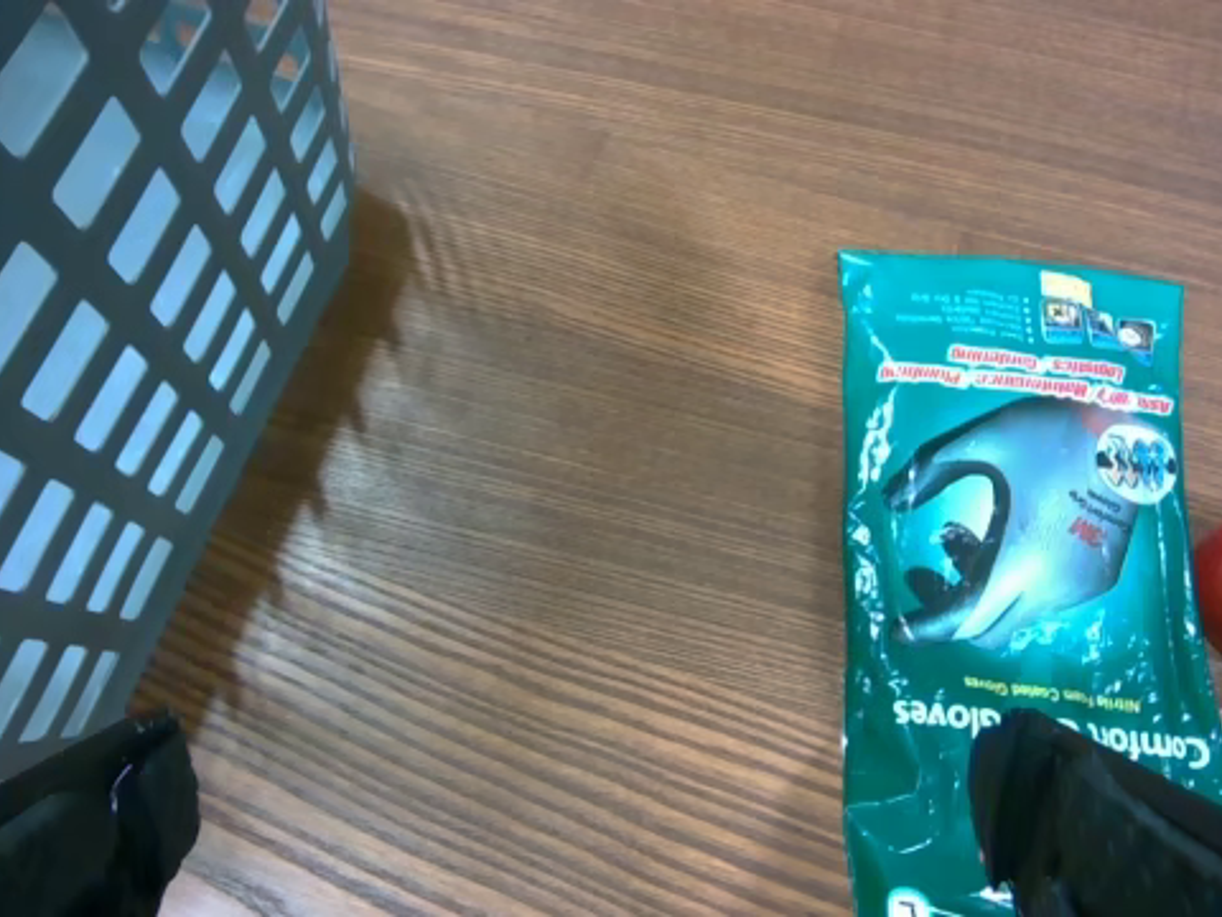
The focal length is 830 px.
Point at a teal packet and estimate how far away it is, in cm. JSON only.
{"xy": [1014, 526], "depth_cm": 30.0}
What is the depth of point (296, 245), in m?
0.28
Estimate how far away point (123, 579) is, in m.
0.24
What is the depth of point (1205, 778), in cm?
27.5
